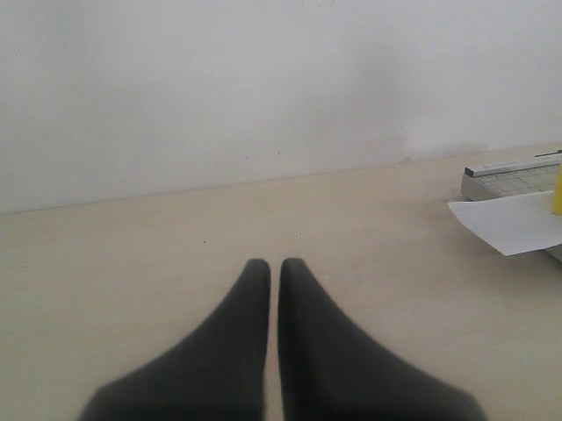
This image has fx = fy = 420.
The paper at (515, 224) lies at roughly 18.8 in from the camera.
To line up with the paper, the gripper must shift right.
